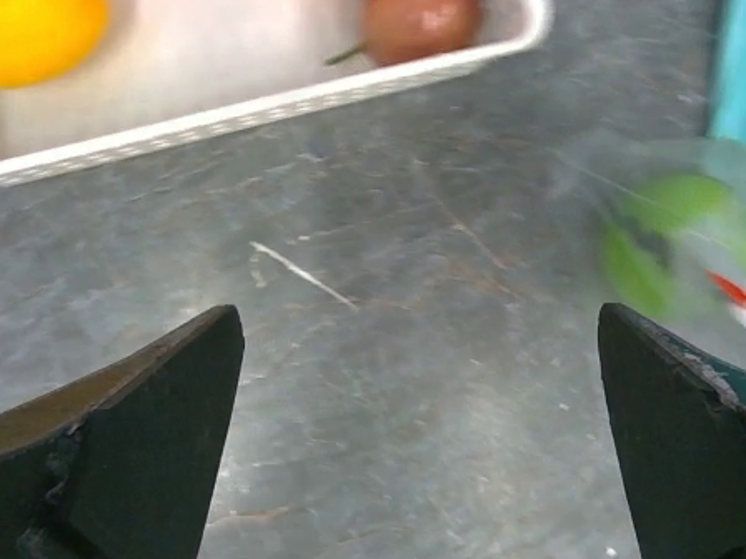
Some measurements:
Which way must the yellow fruit near 19,7 move to reach the white basket near 222,24, left or right?
=> Right.
If the gripper moves 40 centimetres straight forward, do its fingertips undershoot the position level with the yellow fruit near 19,7?
=> Nope.
